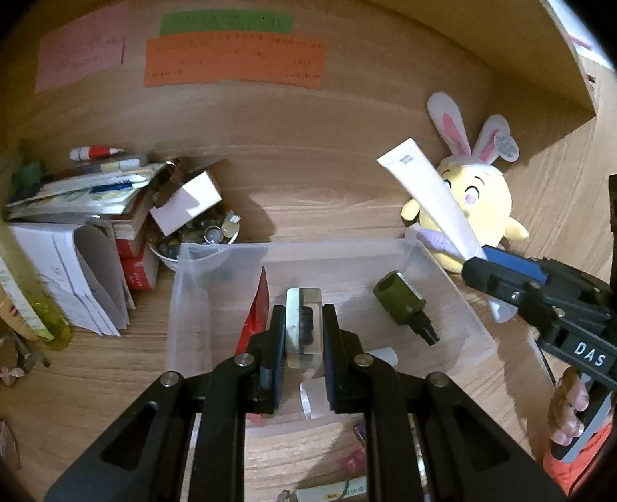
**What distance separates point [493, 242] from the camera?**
About 28.0 centimetres.

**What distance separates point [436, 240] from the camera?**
About 30.2 centimetres.

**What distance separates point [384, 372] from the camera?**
About 7.0 centimetres.

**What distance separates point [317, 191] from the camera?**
About 34.3 centimetres.

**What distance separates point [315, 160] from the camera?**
About 31.2 centimetres.

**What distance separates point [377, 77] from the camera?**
About 25.3 centimetres.

